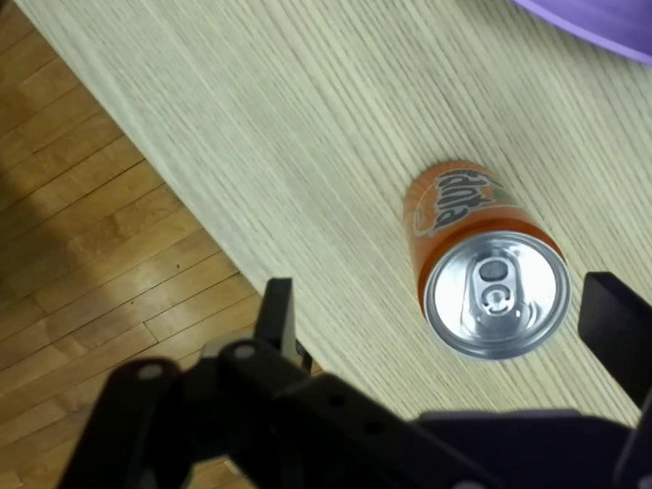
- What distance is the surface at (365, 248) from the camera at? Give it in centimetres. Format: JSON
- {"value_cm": 30.9}
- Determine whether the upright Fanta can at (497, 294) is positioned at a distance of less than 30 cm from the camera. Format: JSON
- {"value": true}
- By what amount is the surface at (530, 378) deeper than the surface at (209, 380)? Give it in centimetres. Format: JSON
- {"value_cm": 21.4}
